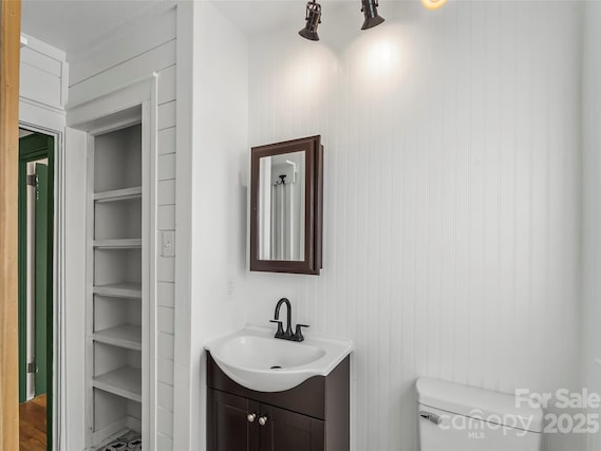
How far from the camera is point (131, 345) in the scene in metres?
2.15

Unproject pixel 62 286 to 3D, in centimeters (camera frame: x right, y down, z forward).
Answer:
(-151, 39, 220)

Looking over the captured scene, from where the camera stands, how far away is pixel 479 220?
160cm

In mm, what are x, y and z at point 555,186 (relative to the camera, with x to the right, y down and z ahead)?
(1024, -157, 1481)

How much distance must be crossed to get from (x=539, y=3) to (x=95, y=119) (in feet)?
7.72

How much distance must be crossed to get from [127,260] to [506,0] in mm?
2762

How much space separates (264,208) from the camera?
1935 millimetres

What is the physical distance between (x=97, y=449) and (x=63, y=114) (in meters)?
2.23

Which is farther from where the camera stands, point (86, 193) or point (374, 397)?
point (86, 193)

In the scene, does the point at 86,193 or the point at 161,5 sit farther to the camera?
the point at 86,193

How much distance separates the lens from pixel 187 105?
1759mm

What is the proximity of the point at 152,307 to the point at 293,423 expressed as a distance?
0.93m

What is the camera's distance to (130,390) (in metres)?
2.19

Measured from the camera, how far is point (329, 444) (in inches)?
61.1

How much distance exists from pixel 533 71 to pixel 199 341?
195 cm

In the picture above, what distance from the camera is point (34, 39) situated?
2097 millimetres

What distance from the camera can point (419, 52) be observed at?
174cm

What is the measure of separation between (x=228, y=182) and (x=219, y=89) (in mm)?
504

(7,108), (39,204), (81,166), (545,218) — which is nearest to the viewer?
(7,108)

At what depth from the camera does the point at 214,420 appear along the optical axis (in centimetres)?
179

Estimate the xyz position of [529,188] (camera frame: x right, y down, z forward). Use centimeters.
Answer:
(95, -15, 152)

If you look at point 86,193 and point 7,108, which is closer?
point 7,108

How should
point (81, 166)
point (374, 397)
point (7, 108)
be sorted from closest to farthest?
1. point (7, 108)
2. point (374, 397)
3. point (81, 166)
